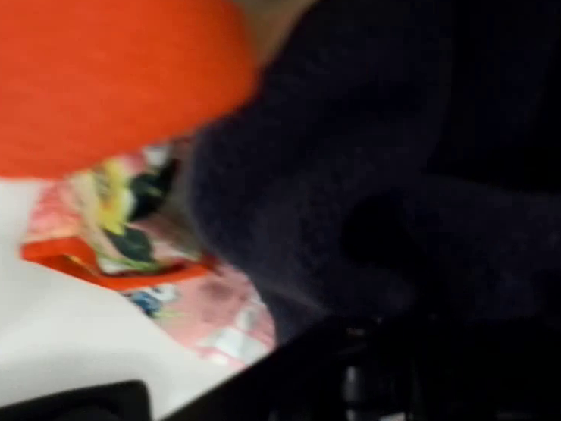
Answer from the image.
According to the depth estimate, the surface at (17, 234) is 32.9 cm from the camera.
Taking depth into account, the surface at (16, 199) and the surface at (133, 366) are 20.2 cm apart.
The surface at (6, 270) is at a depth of 34.1 cm.
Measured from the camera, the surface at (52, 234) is 32.3 cm away.
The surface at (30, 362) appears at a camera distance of 40.0 cm.
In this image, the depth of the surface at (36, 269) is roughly 35.1 cm.
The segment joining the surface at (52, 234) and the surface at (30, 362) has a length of 12.8 cm.
